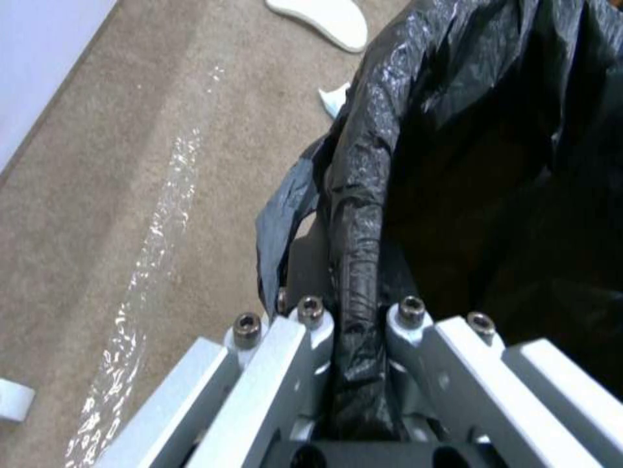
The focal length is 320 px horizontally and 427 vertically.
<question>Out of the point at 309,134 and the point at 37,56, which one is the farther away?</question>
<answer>The point at 309,134 is the farther one.</answer>
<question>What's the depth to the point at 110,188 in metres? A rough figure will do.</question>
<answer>The camera is 0.48 m from the point at 110,188.</answer>
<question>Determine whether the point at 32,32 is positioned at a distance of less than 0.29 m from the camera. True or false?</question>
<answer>False.</answer>
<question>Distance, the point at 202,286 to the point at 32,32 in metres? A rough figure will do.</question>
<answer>Best guess: 0.35 m.</answer>
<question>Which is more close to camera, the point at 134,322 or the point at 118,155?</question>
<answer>The point at 134,322, it seems.</answer>
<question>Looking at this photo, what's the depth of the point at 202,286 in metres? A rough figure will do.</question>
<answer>About 0.47 m.</answer>
